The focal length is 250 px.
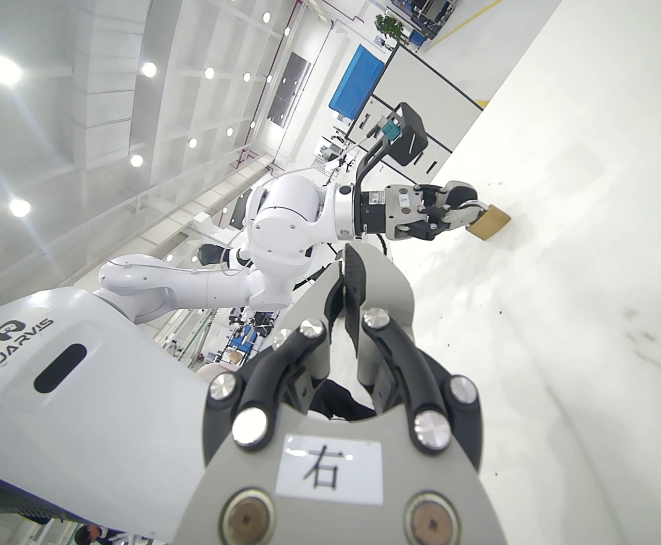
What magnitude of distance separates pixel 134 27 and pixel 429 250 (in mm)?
4118

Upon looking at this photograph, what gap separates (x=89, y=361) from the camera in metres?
0.312

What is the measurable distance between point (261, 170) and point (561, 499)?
6572 millimetres

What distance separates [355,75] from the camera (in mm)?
1993

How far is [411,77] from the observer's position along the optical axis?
1733 mm

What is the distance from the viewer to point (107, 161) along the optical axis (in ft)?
10.370

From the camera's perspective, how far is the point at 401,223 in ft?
0.991

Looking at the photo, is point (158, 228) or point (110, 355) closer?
point (110, 355)

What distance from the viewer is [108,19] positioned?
2.203 meters

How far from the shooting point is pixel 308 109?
5.571 meters

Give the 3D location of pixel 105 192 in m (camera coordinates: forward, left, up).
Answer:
(3.406, 3.318, 0.986)

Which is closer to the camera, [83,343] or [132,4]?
[83,343]

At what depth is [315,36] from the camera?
5.130 meters

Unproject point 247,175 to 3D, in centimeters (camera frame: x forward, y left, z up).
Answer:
(594.6, 205.7, 204.2)

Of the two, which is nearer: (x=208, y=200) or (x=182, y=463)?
(x=182, y=463)

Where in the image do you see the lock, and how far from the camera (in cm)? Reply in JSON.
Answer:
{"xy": [490, 221], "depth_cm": 30.5}

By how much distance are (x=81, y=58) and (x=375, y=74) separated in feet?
9.850

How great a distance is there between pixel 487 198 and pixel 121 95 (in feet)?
14.004
